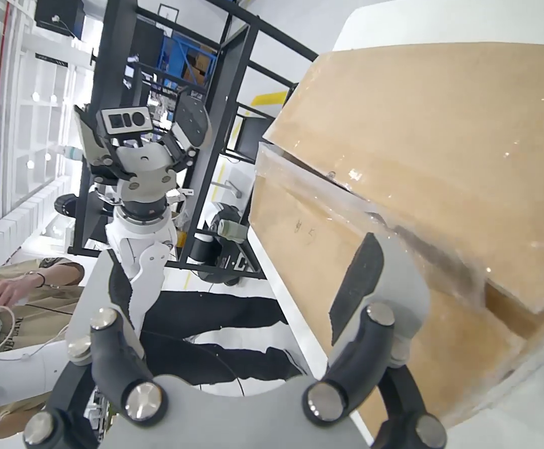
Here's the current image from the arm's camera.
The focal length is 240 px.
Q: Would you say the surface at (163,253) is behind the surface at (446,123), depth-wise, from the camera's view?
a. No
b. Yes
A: b.
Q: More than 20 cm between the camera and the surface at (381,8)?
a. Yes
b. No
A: a.
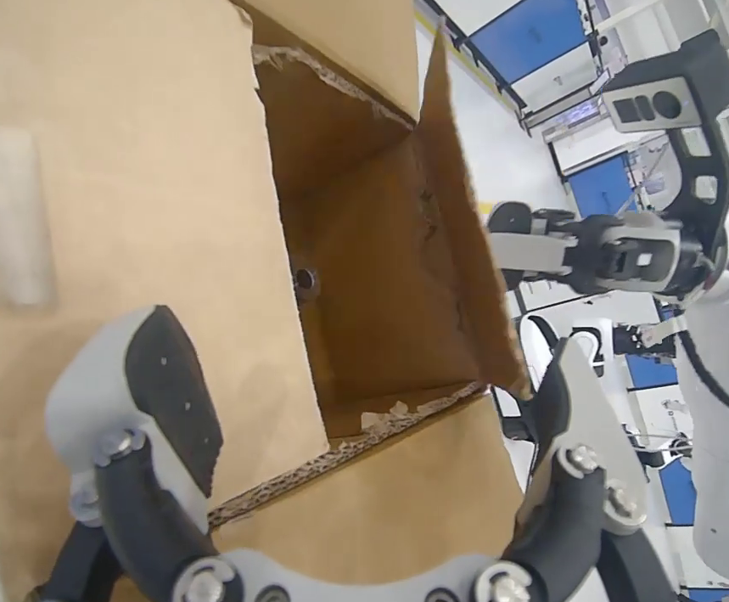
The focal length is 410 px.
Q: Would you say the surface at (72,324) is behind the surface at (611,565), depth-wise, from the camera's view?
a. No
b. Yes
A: b.
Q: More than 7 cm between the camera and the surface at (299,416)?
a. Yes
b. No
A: a.
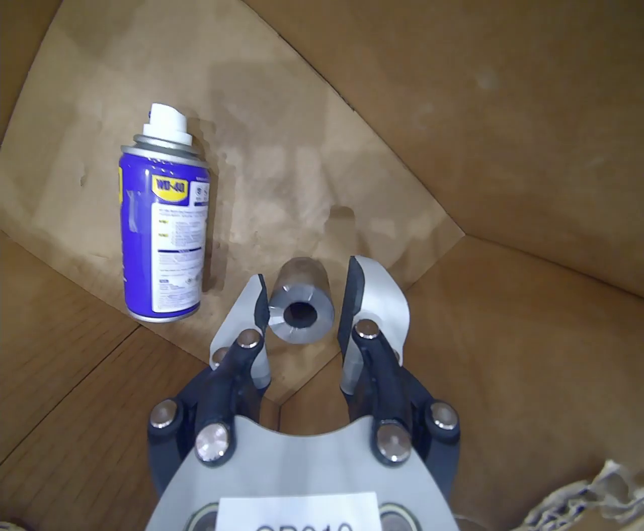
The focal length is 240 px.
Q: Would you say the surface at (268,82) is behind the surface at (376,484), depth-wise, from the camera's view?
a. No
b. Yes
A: b.
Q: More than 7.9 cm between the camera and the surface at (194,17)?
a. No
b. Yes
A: b.
